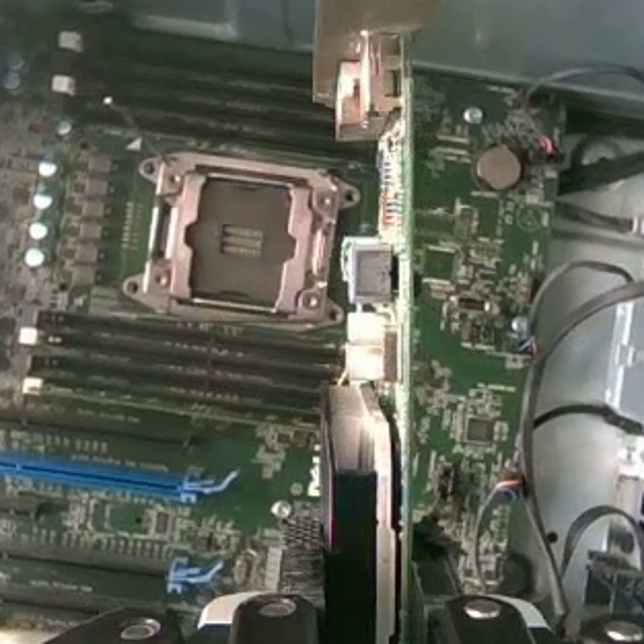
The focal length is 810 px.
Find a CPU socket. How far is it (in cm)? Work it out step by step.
Location: (239, 227)
Opposite edges: (230, 319), (252, 160)
Apparent span = √((252 - 230)² + (319 - 160)²) = 161 px
Actual span ≈ 7.4 cm
Depth = focal length × actual span / apparent span = 810 × 7.4 / 161 = 37.2 cm
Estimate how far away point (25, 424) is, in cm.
37.1
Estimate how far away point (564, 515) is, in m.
0.39
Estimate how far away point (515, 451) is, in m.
0.38
